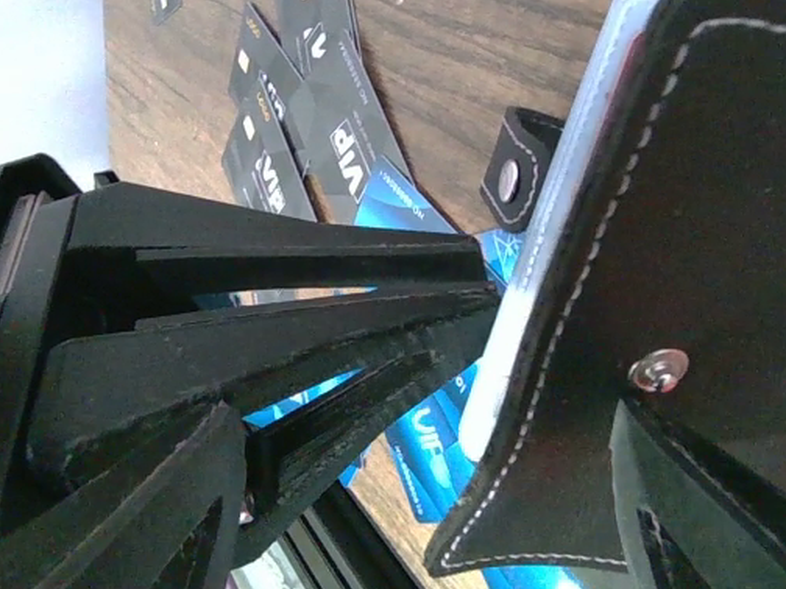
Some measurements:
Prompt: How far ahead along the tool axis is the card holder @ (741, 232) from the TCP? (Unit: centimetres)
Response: About 0.6 centimetres.

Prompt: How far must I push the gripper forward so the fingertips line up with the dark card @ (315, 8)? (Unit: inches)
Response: The dark card @ (315, 8) is 7.2 inches ahead.

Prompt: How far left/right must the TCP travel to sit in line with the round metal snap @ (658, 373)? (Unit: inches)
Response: About 1.4 inches to the right, I think.

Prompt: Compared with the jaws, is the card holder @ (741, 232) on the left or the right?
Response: Right for the card holder @ (741, 232).

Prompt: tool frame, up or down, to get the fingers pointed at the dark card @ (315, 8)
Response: The gripper should go up.

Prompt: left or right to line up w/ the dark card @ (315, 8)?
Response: Left, no doubt.

